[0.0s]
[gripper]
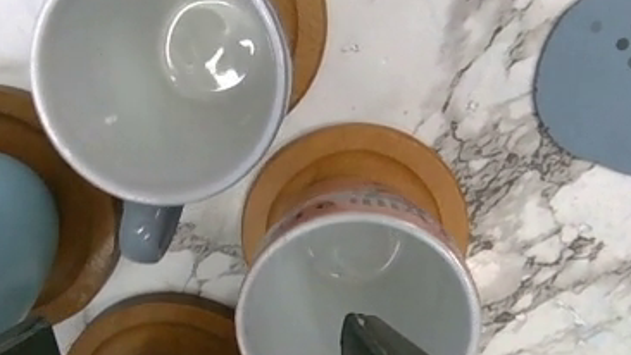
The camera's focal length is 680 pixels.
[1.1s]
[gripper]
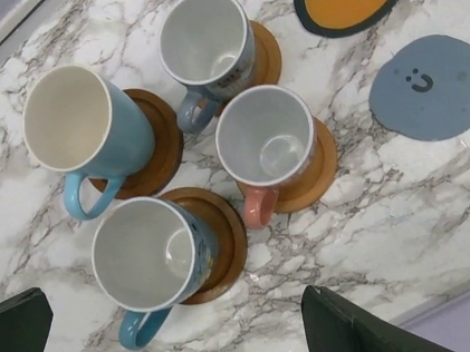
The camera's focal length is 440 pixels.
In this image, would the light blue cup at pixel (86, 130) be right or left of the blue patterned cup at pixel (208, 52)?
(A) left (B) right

(A)

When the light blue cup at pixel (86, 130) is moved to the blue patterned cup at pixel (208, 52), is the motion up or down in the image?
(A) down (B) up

(B)

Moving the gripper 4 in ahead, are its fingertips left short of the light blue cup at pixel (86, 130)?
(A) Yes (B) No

(A)

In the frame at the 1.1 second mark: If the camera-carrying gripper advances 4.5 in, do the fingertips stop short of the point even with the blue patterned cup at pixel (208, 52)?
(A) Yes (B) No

(A)

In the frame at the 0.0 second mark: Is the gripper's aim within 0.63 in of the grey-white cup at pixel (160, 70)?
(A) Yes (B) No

(B)

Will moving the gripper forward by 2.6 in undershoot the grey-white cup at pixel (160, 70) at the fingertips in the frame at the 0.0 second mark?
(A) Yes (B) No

(A)

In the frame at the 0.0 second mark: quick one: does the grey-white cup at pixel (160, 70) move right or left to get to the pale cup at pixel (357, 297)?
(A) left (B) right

(B)

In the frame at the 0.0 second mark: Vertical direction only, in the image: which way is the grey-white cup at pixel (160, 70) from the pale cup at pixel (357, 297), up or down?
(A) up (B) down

(A)

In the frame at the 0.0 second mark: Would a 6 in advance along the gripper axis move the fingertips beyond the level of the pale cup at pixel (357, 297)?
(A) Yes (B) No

(A)

